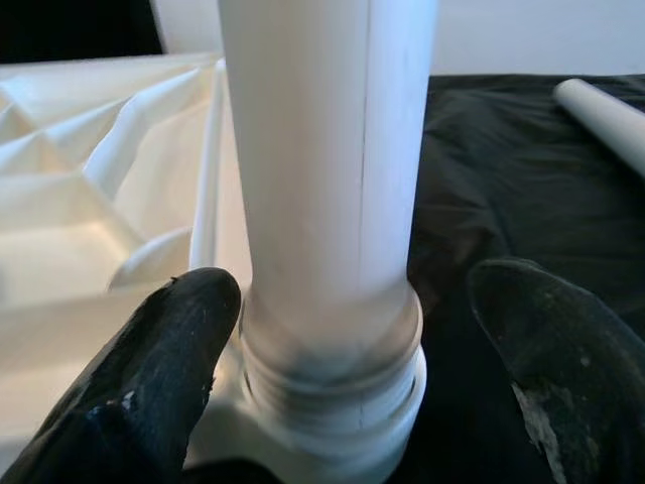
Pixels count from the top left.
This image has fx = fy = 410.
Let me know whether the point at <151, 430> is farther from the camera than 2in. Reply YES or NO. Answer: YES
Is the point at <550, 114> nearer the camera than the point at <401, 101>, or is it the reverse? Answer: the point at <401, 101>
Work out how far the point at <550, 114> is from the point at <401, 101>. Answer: 12.7in
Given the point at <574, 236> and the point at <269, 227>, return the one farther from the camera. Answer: the point at <574, 236>
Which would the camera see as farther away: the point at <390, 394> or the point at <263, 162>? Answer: the point at <390, 394>
